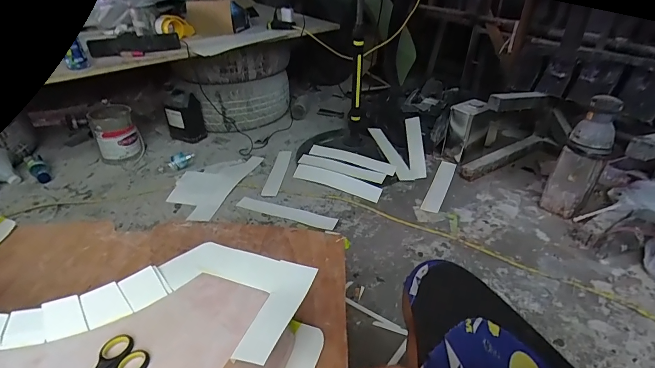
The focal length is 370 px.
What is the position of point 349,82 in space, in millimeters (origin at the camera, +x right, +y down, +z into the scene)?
(113, -528, 1898)

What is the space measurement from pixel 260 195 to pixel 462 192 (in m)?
0.753

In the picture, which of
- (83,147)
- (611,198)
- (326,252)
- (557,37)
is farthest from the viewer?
(83,147)

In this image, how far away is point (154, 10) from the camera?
1466mm

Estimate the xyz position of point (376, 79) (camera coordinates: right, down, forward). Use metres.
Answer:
(0.277, -0.595, 2.075)

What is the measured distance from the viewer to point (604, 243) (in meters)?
1.076

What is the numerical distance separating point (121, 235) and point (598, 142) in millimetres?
1326

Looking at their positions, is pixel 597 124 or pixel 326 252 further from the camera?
pixel 597 124

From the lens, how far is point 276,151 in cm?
167.6

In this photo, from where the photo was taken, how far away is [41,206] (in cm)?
132.9

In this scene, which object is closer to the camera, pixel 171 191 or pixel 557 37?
pixel 171 191

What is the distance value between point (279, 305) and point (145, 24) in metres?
1.455

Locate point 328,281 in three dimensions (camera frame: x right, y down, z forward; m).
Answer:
(0.002, 0.190, 0.710)

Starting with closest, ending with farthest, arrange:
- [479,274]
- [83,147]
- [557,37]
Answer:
[479,274]
[557,37]
[83,147]

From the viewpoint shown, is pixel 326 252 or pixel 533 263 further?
pixel 533 263

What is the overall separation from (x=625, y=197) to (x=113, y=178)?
1863 millimetres

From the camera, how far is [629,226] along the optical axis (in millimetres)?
1101

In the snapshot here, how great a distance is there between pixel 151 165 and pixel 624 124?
1797mm

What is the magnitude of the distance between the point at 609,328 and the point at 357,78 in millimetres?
1136

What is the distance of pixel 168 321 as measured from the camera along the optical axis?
0.473 m

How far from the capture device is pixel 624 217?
1124mm

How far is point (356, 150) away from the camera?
4.891ft

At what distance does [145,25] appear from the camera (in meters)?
1.491
